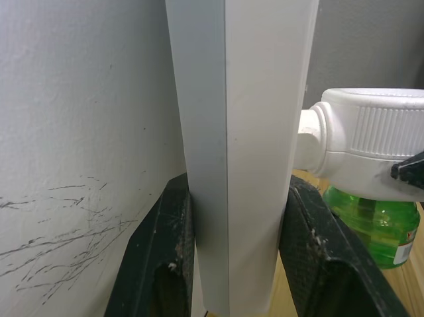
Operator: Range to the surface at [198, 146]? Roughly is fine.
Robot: The camera is 3 inches from the surface at [198, 146].
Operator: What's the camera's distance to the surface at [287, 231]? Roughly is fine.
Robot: Maybe 3 inches.
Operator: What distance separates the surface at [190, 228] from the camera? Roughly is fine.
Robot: The depth is 3 inches.
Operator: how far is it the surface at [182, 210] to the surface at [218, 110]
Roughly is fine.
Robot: ~1 inch
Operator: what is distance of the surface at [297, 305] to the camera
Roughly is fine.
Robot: Estimated at 3 inches.
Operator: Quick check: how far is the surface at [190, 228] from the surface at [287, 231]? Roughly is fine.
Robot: Looks like 1 inch.
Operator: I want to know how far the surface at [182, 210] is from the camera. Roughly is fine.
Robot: Somewhere near 3 inches.
